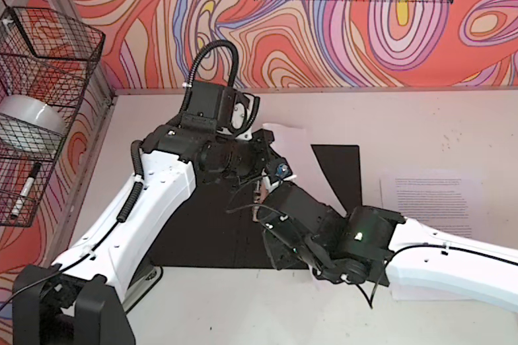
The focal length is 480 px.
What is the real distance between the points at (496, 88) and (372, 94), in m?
0.33
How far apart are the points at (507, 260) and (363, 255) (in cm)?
15.0
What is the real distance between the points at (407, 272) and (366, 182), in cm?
54.6
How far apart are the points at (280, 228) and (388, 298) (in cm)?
41.2
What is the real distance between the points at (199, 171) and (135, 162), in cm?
8.4
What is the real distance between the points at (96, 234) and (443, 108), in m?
0.92
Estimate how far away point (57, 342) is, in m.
0.45
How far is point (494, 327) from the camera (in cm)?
85.9
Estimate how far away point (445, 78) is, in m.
1.27
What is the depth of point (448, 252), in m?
0.50
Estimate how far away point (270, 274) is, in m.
0.93
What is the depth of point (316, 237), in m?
0.56
